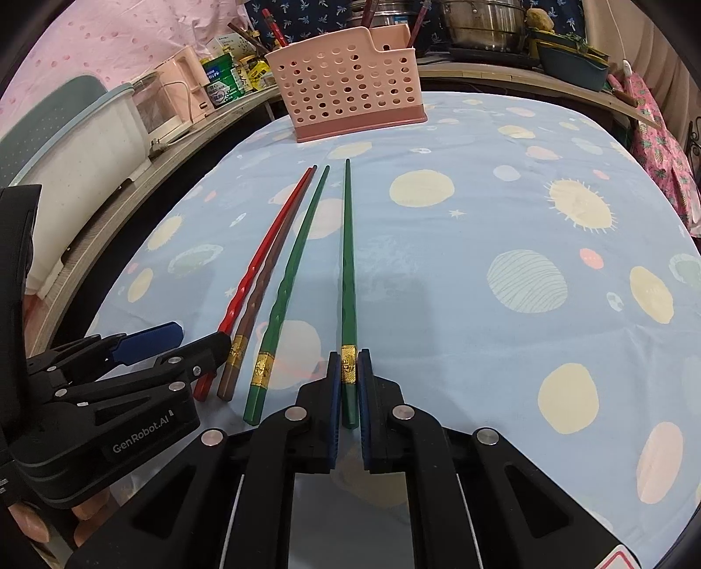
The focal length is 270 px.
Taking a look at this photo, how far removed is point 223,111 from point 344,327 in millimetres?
660

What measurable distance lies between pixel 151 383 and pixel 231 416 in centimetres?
5.6

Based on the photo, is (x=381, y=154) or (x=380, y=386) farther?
(x=381, y=154)

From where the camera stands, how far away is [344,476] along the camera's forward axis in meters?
0.10

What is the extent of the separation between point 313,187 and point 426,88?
510 millimetres

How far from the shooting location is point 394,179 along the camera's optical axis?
0.22 m

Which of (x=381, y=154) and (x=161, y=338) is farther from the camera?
(x=381, y=154)

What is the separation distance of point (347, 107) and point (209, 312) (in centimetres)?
29.7

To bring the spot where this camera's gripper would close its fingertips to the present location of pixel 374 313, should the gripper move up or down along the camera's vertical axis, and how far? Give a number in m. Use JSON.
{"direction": "up", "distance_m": 0.026}

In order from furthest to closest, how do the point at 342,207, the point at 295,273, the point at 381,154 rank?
the point at 381,154 > the point at 342,207 > the point at 295,273

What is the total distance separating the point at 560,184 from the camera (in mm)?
170

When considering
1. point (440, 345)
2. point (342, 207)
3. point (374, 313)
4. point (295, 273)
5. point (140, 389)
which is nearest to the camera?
point (140, 389)

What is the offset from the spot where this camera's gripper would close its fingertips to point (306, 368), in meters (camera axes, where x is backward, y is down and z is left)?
(-0.006, 0.002, 0.025)

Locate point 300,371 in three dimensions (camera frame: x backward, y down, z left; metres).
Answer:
(-0.135, 0.040, 0.027)

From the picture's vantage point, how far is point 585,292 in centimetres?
11.4

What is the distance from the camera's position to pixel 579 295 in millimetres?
115

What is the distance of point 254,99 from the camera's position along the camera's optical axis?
0.46m

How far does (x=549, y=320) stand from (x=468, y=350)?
0.05m

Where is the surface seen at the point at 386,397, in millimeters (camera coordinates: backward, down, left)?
(-88, 35, -11)

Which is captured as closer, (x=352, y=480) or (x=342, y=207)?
(x=352, y=480)

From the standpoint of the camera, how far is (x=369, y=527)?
0.08 m

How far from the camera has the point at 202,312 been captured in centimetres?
18.1

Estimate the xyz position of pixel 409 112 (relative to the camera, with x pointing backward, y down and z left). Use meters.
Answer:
(-0.293, -0.239, -0.075)

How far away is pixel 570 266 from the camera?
12.7 cm

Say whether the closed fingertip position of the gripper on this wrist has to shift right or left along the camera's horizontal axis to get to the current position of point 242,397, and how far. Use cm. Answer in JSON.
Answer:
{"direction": "left", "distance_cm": 6.1}

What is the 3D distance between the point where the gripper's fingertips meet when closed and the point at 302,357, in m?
0.03

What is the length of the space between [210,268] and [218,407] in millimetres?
125
